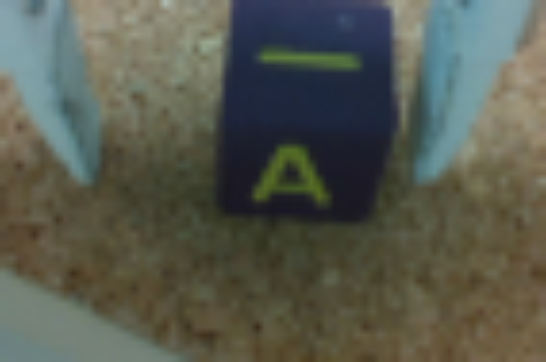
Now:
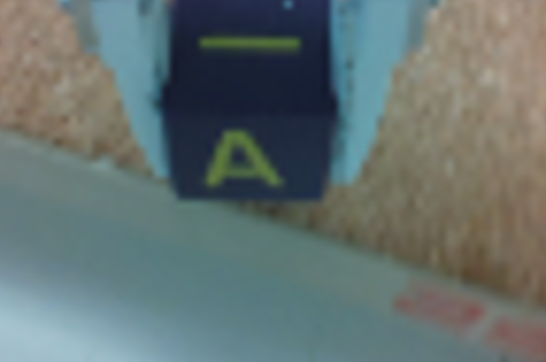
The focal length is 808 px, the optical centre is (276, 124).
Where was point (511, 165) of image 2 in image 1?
out of view
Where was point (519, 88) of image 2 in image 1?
out of view
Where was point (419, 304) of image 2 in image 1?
out of view
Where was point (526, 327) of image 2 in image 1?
out of view
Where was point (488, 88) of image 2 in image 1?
out of view
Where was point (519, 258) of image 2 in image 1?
out of view
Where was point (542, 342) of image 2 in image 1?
out of view
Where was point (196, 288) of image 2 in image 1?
out of view
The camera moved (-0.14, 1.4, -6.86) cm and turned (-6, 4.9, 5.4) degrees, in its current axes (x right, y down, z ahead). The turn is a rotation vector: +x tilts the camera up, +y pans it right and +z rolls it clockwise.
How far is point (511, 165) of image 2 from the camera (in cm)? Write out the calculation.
Match in image 1: out of view, so can't triangulate
Depth ≈ 25.1 cm
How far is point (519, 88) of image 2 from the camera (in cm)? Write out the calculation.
Match in image 1: out of view, so can't triangulate
Depth ≈ 26.5 cm
